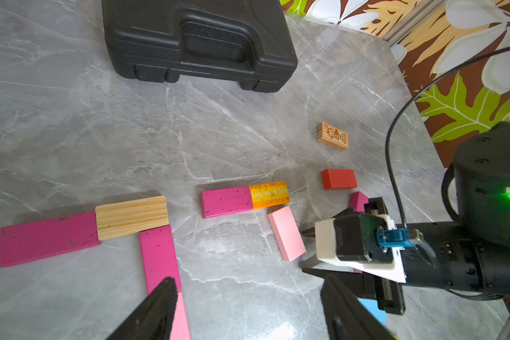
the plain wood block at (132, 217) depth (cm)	19.0
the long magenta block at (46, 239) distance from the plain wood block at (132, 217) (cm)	6.1
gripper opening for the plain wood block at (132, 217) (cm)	2.9
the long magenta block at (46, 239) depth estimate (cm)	16.1
